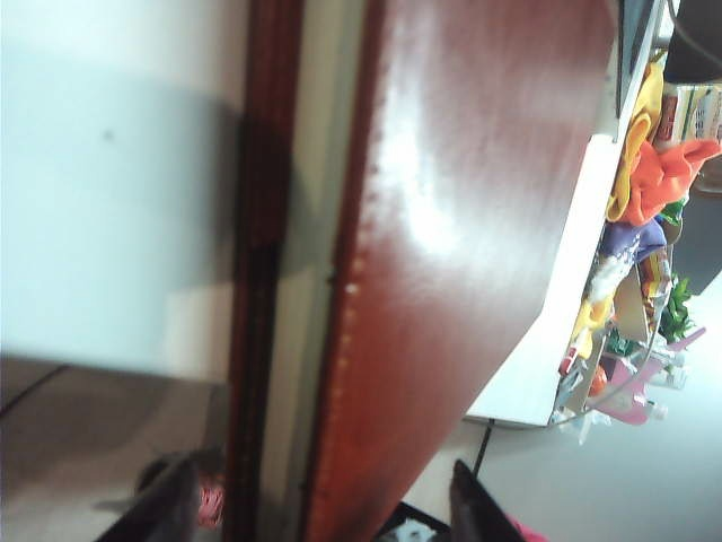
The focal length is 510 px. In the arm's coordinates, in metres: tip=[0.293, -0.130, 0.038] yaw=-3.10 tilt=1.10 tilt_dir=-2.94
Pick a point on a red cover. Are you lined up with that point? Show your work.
Red cover: pixel (451, 247)
Going straight down, the gripper lands at: (320, 477)
Gap right in the image ≈ 0.031 m
Gap up in the image ≈ 0.038 m
Image right, in the arm's axes = (cos(yaw), sin(yaw)) = (cos(-3.10), sin(-3.10)) = (-0.999, -0.042)
Image up, in the arm's axes = (-sin(yaw), cos(yaw)) = (0.042, -0.999)
Move = gap right · image right + gap up · image up = 0.031 · (-0.999, -0.042) + 0.038 · (0.042, -0.999) = (-0.029, -0.039) m
Target = tip + move = (0.293, -0.130) + (-0.029, -0.039) = (0.264, -0.169) m
Length of the move = √((-0.029)² + (-0.039)²) = 0.049 m
Lined up (within 0.02 m)? 0.049 ≥ 0.02, so no
